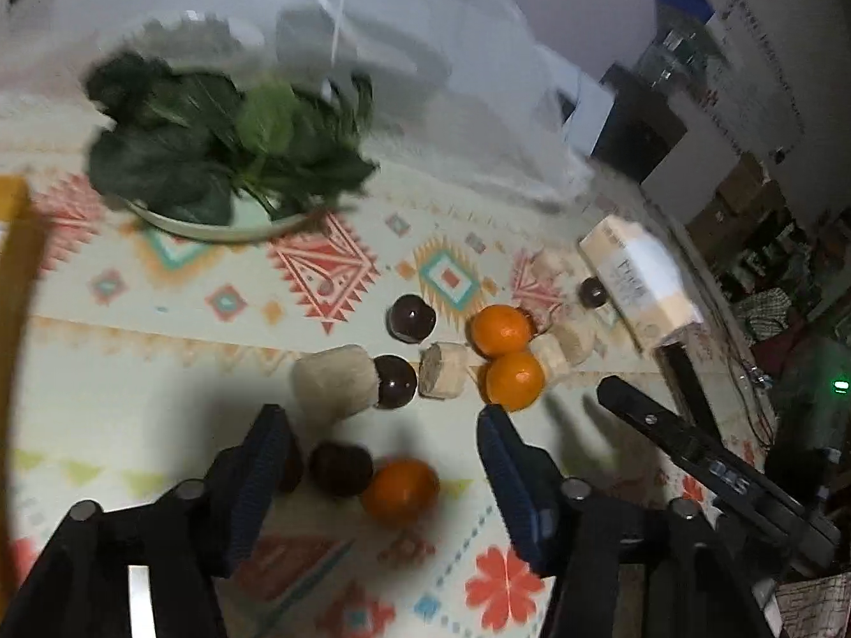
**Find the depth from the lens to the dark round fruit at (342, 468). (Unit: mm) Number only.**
153

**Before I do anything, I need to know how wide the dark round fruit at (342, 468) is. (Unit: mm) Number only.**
28

